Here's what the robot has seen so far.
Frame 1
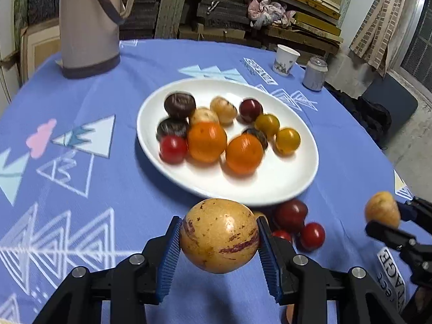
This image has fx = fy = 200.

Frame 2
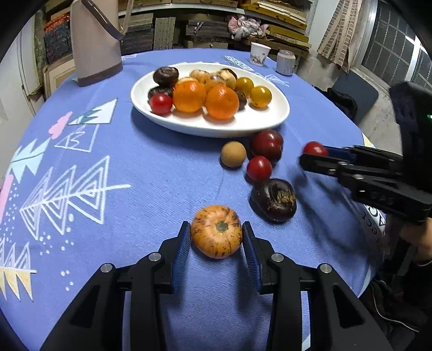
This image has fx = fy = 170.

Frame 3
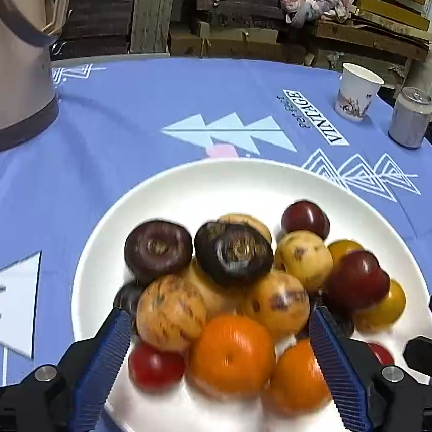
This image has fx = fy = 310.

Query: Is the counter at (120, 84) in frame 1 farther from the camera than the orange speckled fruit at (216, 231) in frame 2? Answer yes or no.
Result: Yes
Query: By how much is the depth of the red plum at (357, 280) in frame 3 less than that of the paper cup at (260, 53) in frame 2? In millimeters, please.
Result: 266 millimeters
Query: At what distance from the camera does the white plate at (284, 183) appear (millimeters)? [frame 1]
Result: Approximately 255 millimeters
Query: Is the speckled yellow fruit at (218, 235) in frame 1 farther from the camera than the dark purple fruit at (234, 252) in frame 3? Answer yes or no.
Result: No
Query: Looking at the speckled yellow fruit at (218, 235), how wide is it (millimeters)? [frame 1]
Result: Approximately 43 millimeters
